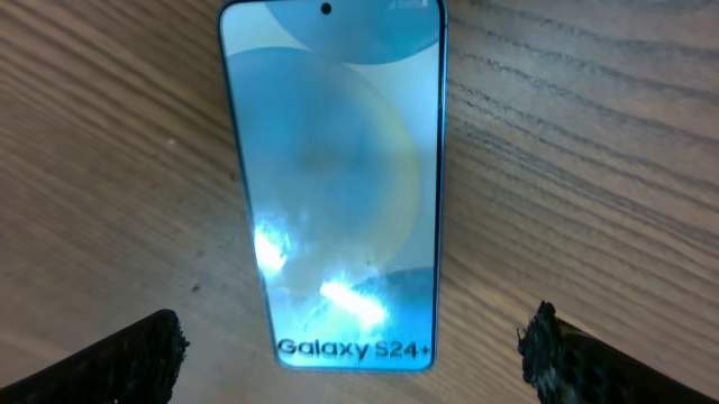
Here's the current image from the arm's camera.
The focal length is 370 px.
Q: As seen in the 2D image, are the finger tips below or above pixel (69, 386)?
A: above
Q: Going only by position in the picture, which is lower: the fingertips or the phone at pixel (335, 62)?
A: the fingertips
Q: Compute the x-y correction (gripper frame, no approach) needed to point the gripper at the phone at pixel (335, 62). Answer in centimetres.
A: left 0.8, up 6.1
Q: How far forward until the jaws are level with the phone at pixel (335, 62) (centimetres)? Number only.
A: 5.8
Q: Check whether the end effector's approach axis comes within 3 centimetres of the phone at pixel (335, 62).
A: nope
